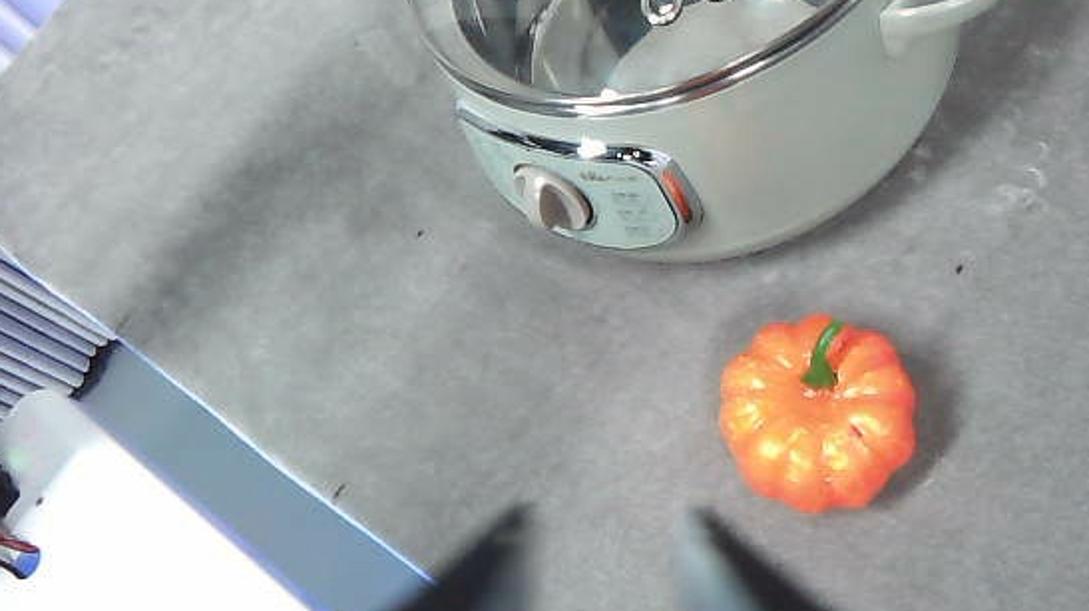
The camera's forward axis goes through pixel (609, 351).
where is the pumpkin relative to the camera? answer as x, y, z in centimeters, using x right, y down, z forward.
(8.2, 2.3, 35.3)
